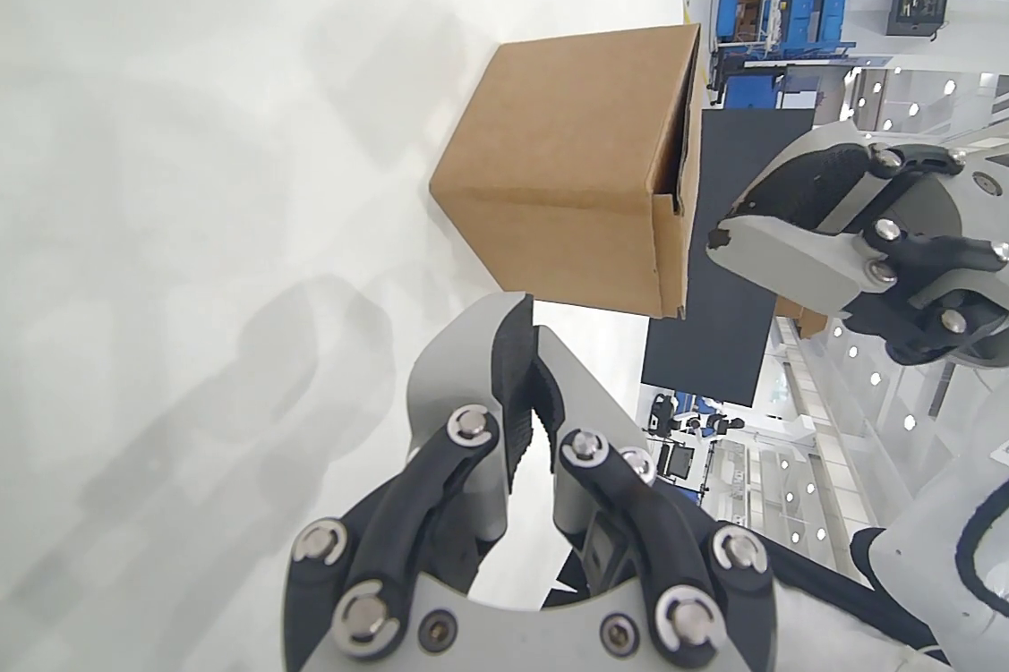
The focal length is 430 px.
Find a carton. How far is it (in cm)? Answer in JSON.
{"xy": [577, 189], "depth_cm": 13.7}
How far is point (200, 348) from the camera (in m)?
0.097
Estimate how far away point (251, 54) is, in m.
0.096
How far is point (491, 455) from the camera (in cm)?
8.3
